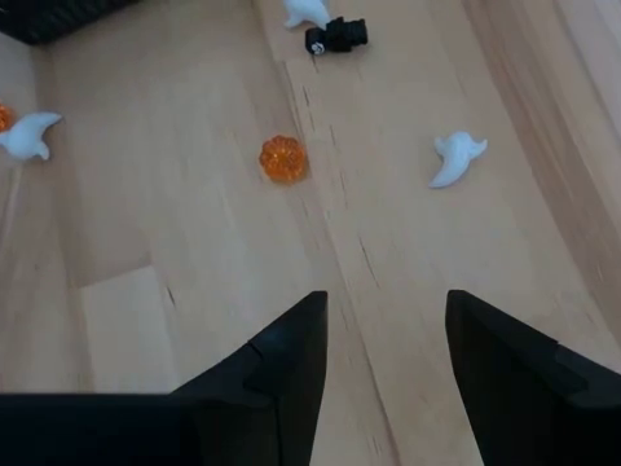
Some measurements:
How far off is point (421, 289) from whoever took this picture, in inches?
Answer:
8.2 inches
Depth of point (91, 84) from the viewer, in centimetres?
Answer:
25.6 centimetres
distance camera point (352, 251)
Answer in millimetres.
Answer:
218 millimetres
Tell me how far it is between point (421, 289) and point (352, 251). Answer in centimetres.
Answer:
4.0 centimetres
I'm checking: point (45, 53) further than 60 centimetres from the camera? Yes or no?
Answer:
no
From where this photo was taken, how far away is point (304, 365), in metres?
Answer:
0.074 metres
